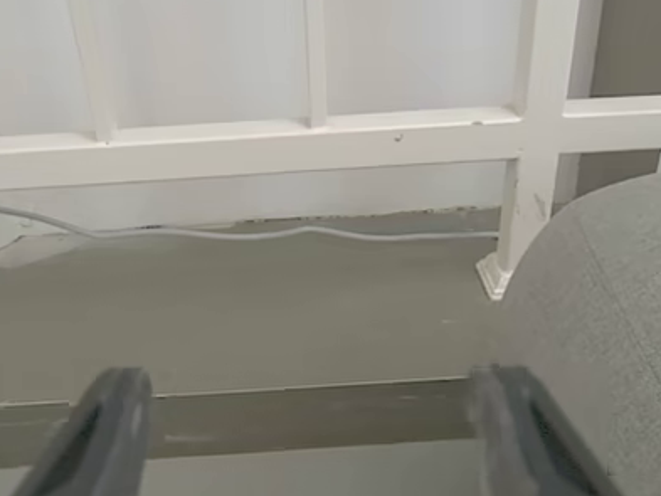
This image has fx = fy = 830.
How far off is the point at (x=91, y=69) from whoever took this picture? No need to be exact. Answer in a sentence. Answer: In camera coordinates, the point at (x=91, y=69) has a depth of 72cm.
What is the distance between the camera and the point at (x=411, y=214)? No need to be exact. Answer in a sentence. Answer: Looking through the camera, the point at (x=411, y=214) is about 101cm away.
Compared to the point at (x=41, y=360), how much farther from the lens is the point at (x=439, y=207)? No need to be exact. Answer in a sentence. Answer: Taking the point at (x=41, y=360) as the reference, the point at (x=439, y=207) is farther away by 27cm.
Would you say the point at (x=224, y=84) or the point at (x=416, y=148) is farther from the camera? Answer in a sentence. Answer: Of the point at (x=224, y=84) and the point at (x=416, y=148), the one with the larger depth is the point at (x=224, y=84).
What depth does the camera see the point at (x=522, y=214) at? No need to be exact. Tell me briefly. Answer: The point at (x=522, y=214) lies at roughly 82cm from the camera.
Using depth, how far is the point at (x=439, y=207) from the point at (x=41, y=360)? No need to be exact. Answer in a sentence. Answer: Measured in 3D, the distance from the point at (x=439, y=207) to the point at (x=41, y=360) is 52cm.
